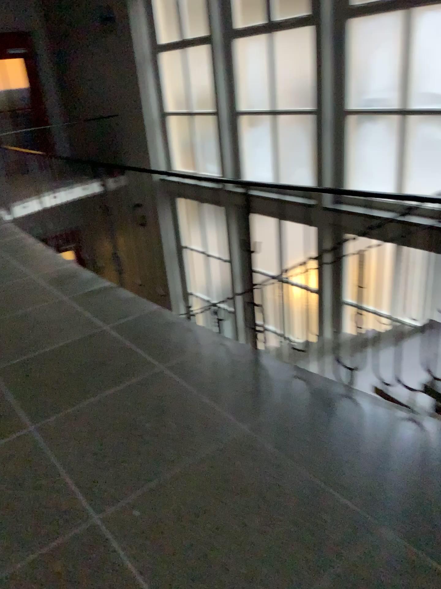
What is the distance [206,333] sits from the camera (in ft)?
9.38

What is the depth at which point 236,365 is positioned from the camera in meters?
2.52

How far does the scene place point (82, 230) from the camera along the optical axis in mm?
4137

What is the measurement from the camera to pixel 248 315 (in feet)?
8.52

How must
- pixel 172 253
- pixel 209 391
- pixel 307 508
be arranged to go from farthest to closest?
pixel 172 253 → pixel 209 391 → pixel 307 508

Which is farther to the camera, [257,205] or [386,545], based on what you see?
[257,205]

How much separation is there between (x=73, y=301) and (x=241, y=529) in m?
2.26

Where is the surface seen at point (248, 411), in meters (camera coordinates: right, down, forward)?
(0.13, 0.54, 2.16)

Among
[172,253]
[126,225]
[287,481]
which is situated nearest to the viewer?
[287,481]

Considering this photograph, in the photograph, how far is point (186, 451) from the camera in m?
1.96

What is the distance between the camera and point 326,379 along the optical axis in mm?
2359

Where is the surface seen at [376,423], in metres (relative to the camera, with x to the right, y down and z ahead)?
(0.65, 0.56, 2.01)

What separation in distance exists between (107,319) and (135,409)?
102 cm

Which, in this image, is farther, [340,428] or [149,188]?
[149,188]

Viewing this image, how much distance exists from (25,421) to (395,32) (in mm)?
4096

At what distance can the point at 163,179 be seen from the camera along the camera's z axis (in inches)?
110

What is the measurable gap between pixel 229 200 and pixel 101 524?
5.02 feet

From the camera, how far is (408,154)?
14.3 feet

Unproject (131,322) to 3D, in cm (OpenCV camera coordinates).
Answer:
(-56, 21, 308)

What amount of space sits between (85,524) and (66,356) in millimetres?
1221

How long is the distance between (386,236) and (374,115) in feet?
9.68

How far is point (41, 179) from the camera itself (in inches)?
165

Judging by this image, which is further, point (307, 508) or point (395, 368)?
point (395, 368)
